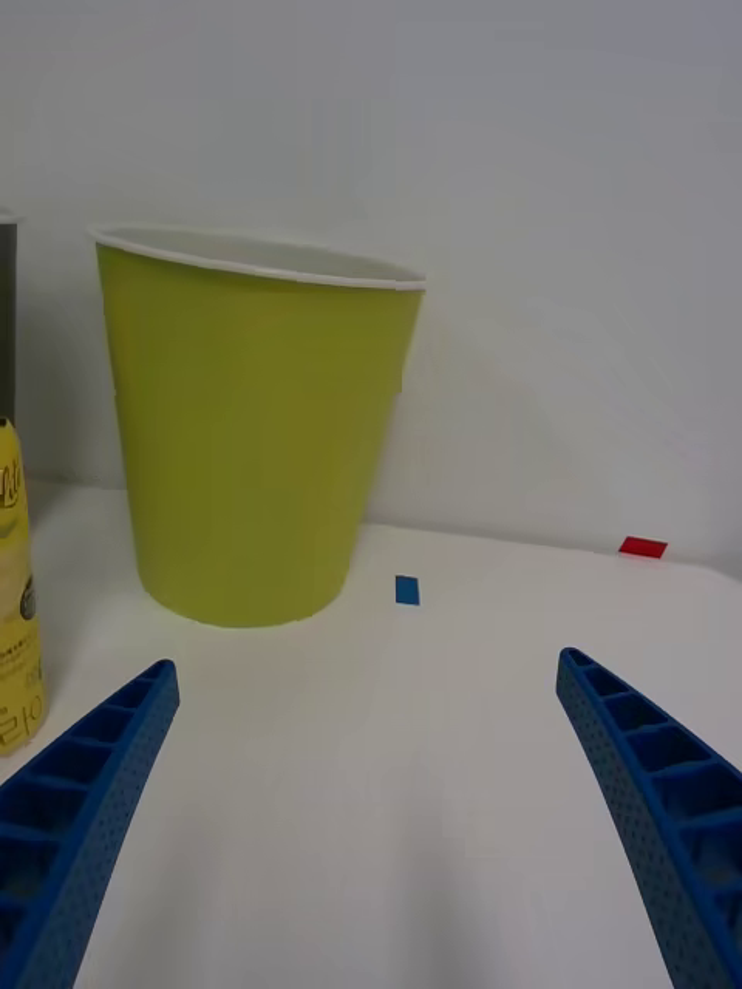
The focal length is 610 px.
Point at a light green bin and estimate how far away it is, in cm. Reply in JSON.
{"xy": [257, 448], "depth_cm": 34.3}
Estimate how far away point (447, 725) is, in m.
0.36
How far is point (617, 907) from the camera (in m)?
0.27
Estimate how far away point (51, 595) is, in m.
0.41
